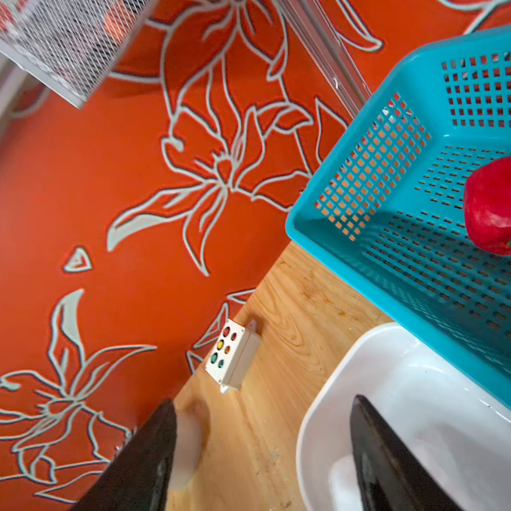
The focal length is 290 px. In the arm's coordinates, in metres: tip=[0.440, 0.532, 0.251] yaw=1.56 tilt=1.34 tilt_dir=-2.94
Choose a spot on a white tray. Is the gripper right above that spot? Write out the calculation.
White tray: pixel (496, 465)
Spot straight below the gripper: (470, 497)
Gap right in the picture ≈ 0.025 m
Gap up in the picture ≈ 0.015 m
Picture right, in the arm's axes = (cos(yaw), sin(yaw)) = (cos(1.56), sin(1.56)) = (0.011, 1.000)
Picture up, in the arm's axes = (-sin(yaw), cos(yaw)) = (-1.000, 0.011)
Move = gap right × picture right + gap up × picture up = 0.025 × (0.011, 1.000) + 0.015 × (-1.000, 0.011) = (-0.015, 0.025) m
Target = tip + move = (0.440, 0.532) + (-0.015, 0.025) = (0.425, 0.557) m
Distance to move = √((-0.015)² + 0.025²) = 0.029 m
Lined up (within 0.02 m)? 0.029 ≥ 0.02, so no
